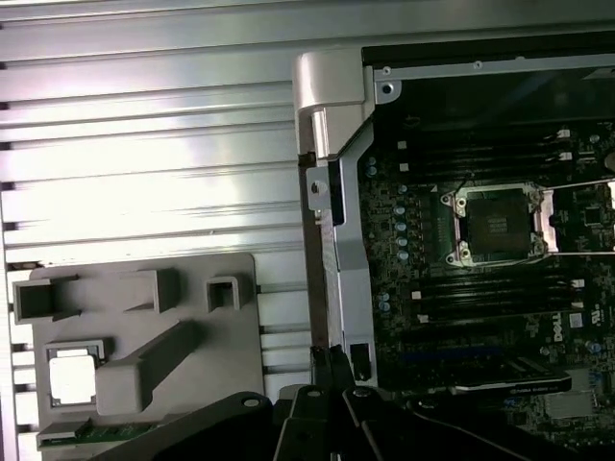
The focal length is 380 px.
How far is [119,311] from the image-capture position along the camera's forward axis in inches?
14.32

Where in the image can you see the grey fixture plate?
(145,318)

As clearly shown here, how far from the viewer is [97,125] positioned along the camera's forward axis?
1.223ft

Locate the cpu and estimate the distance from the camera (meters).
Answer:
[72, 376], 0.348 meters

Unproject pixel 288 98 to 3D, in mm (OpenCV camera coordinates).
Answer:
(-16, -136, 371)

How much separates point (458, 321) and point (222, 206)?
9.77 inches

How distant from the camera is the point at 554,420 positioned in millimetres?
353

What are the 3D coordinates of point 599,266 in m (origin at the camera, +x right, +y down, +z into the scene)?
(0.276, 0.027, 0.353)

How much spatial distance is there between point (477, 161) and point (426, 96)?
0.426ft

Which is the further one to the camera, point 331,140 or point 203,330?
point 203,330

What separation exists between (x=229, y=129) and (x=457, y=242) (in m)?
0.243

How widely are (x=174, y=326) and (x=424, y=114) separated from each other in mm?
282

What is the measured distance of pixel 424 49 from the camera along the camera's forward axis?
203mm

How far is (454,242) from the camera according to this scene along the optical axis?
1.152 ft

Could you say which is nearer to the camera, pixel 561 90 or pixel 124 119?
pixel 561 90

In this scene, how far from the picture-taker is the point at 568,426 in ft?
1.158

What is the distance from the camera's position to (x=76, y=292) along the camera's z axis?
36.4cm

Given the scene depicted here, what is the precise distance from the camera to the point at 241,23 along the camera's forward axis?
1.218ft
